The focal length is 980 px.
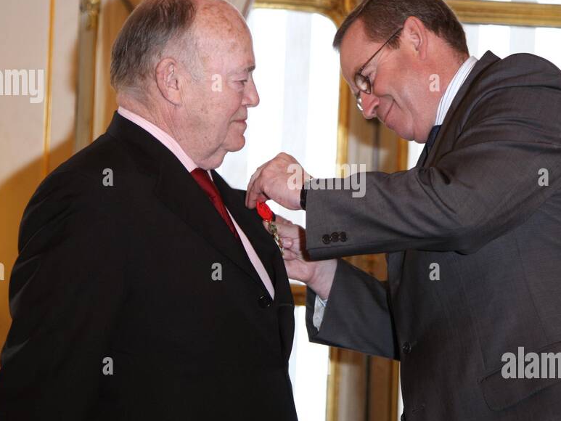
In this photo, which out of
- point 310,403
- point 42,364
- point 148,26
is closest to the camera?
point 42,364

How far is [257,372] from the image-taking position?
2.27 meters

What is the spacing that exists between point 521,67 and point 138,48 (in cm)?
94

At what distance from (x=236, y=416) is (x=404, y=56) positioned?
3.70ft

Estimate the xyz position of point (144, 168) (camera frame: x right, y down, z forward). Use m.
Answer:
(-0.31, -0.10, 2.28)

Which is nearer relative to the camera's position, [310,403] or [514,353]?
[514,353]

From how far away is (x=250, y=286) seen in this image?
2306mm

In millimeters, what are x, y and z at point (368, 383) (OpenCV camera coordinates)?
(411, 810, 4582)

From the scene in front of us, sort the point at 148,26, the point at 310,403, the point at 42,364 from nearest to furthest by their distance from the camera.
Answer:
the point at 42,364
the point at 148,26
the point at 310,403

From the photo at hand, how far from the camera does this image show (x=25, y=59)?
4.29 meters

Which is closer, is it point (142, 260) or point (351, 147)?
point (142, 260)

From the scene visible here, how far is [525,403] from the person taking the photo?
224 centimetres

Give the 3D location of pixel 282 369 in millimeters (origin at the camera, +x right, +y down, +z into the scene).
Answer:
(6, 385, 2373)

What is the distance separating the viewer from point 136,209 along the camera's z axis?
7.20 feet

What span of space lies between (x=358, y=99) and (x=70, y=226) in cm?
112

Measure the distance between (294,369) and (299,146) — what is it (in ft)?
3.45

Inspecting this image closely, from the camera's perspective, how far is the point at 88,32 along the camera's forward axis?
14.7 ft

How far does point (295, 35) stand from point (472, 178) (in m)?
2.67

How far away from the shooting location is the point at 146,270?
2170 mm

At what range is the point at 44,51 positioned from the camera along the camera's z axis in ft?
14.1

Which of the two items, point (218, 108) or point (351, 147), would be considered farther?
point (351, 147)

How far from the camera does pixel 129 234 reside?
2166 mm

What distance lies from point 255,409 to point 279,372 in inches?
5.4
